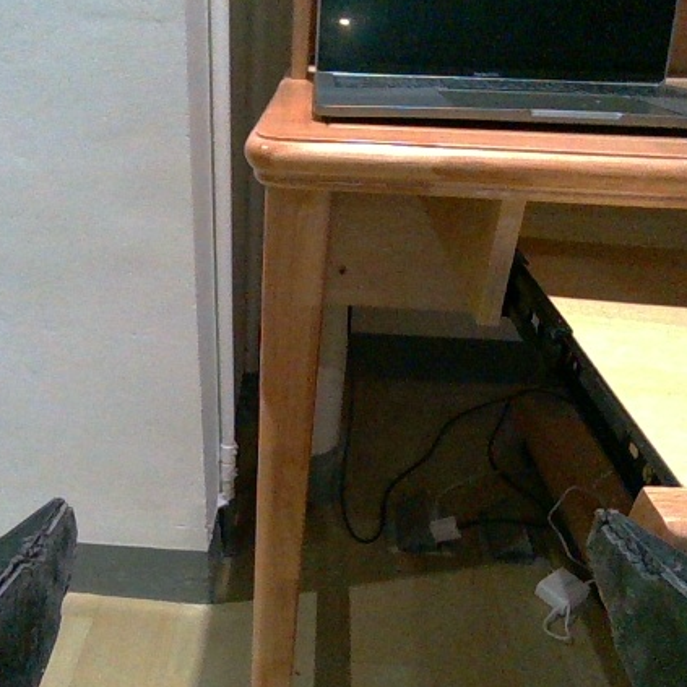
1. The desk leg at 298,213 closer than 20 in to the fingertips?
Yes.
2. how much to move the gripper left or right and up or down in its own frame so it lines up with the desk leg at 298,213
0.2 in to the right, 1.0 in down.
